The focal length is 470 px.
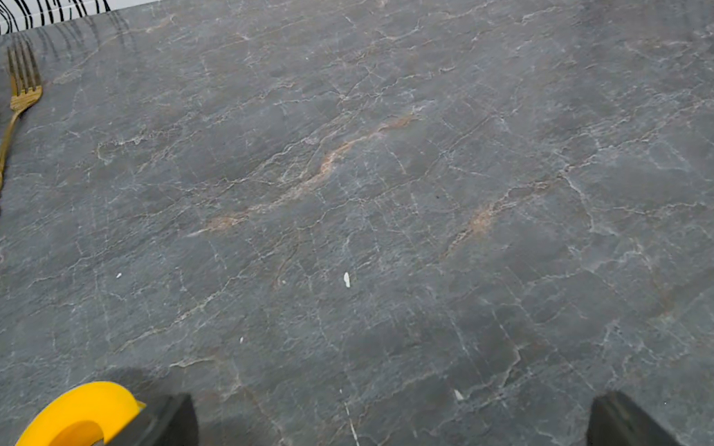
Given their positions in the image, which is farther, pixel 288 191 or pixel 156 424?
pixel 288 191

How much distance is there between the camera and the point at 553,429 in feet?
0.69

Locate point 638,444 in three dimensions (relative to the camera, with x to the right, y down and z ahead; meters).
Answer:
(0.047, 0.034, 0.080)

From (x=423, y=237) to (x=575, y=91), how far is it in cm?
16.0

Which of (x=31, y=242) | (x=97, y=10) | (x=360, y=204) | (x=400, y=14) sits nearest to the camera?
(x=360, y=204)

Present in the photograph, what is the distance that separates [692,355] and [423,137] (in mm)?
191

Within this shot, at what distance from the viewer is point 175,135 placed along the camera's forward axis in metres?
0.37

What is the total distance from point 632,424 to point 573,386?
5.91 inches

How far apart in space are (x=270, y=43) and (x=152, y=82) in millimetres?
109

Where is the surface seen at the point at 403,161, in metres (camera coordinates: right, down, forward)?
(0.032, -0.041, 0.314)

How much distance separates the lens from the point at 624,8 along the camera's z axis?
0.36 m

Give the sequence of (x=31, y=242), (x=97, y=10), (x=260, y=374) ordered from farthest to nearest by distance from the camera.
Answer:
(x=97, y=10), (x=31, y=242), (x=260, y=374)

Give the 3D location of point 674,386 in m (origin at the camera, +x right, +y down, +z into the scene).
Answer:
(0.143, 0.067, 0.210)

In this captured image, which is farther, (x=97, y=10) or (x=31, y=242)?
(x=97, y=10)

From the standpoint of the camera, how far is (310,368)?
24.9 cm

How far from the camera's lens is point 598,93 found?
1.036 ft

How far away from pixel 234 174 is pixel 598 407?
284 mm

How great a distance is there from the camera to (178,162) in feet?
1.16

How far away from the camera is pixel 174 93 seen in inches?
15.96

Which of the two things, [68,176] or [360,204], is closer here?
[360,204]

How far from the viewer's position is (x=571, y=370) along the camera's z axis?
0.731 feet

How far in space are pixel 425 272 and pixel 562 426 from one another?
94mm

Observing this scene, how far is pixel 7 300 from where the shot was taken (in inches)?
12.21
